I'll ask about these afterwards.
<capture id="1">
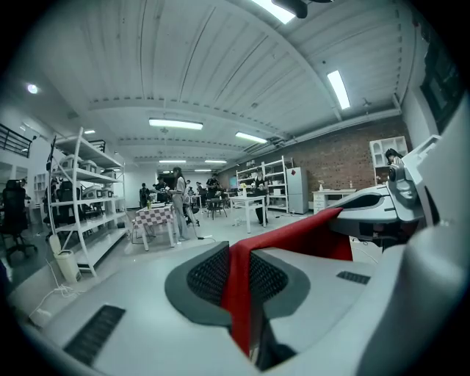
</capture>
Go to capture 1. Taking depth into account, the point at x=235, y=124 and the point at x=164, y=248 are 3.7 metres apart.
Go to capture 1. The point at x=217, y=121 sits 2.9 metres from the camera.
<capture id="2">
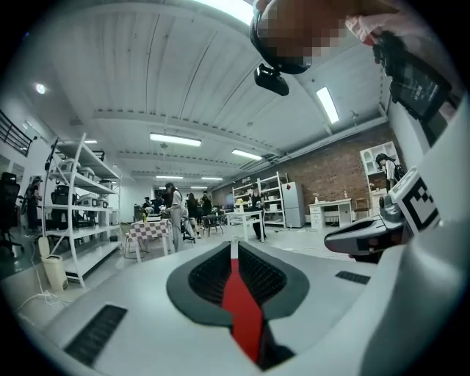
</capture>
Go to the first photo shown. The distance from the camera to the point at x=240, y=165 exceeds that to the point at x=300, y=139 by 2.3 metres.
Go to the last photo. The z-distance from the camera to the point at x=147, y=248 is 2.2 metres.
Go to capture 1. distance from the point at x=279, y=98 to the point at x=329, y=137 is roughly 2.3 metres
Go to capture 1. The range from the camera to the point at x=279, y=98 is 2.0 metres.
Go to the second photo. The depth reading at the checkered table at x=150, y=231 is 1.6 metres.
